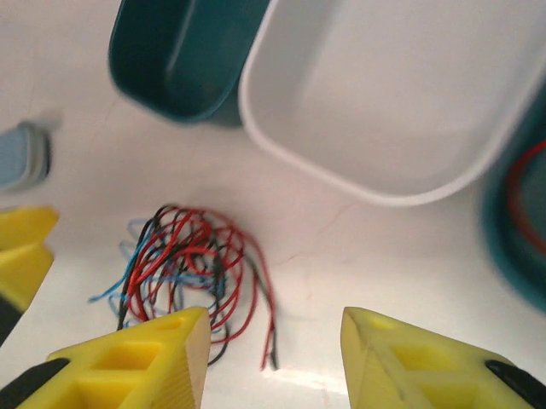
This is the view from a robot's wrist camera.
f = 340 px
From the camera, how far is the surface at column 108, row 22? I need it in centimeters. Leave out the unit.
42.3
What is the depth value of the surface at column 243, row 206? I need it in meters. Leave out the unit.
0.306
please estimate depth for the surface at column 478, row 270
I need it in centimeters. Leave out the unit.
21.1
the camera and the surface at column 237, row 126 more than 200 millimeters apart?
Yes.
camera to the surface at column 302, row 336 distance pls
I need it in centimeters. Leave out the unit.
27.1
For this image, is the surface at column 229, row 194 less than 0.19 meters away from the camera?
No.
